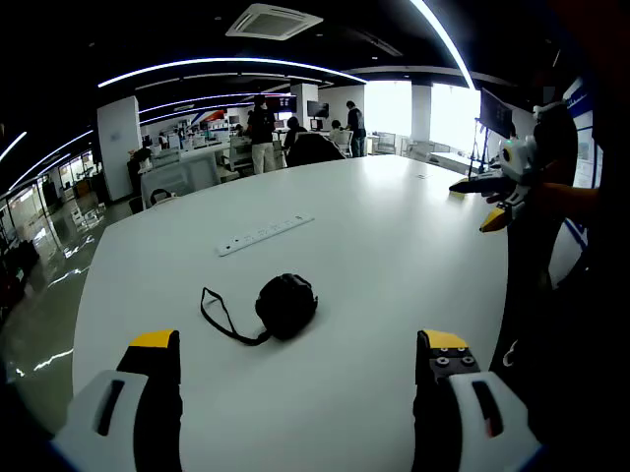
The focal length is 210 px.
The depth gap between the point at 150,185 and the farther point at 249,72 is 325.4 centimetres.
The depth gap between the point at 133,193 and the farther point at 183,116 is 255.0 centimetres.
The depth gap between the point at 164,284 and the farther point at 210,179 is 63.9 centimetres.
